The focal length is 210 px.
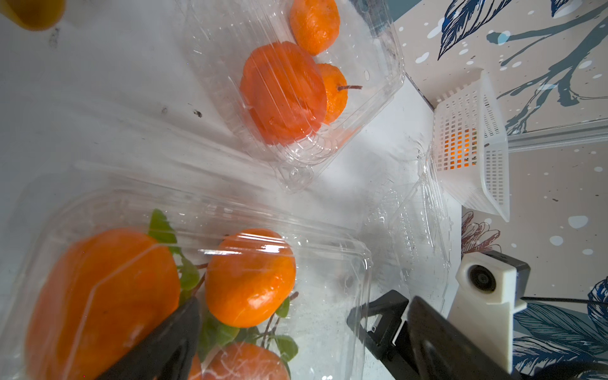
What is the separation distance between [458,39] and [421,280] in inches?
18.10

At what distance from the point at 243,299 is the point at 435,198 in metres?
0.536

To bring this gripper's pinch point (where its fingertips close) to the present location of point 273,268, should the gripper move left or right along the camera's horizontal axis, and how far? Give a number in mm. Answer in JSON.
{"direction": "left", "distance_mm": 20}

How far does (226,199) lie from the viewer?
19.0 cm

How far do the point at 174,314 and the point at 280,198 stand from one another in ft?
0.499

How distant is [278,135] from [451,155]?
467 mm

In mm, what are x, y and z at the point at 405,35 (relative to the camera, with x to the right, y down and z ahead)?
(201, -277, 419)

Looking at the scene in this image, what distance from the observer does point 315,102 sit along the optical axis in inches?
6.81

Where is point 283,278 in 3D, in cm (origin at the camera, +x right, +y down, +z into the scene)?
(-1.3, 6.0, 14.6)

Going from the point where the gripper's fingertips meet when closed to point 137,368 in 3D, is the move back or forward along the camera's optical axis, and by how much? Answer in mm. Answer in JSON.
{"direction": "back", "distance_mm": 35}

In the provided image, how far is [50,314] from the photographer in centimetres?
7.9

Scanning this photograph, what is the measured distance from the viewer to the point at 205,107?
181mm

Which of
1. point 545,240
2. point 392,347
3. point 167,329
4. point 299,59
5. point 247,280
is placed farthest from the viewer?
point 545,240

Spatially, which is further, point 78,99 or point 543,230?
point 543,230

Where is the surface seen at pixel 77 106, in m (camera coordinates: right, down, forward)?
(-0.140, -0.046, 0.131)

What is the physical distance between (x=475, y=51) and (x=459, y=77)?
0.066m

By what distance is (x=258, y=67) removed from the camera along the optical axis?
155 millimetres

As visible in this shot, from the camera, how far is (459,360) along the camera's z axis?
0.217 ft

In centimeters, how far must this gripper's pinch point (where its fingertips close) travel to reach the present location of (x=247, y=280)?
5.0

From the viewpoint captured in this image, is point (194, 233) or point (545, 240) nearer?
point (194, 233)

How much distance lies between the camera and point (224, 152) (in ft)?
0.626

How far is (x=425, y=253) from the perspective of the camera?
474 millimetres

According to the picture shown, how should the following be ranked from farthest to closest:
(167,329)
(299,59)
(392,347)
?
1. (392,347)
2. (299,59)
3. (167,329)

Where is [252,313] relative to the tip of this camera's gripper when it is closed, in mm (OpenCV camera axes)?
(-31, 24, 37)

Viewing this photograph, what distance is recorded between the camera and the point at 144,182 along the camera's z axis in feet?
0.498

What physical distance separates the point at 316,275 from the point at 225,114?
0.192 metres

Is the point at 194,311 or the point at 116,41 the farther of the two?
the point at 116,41
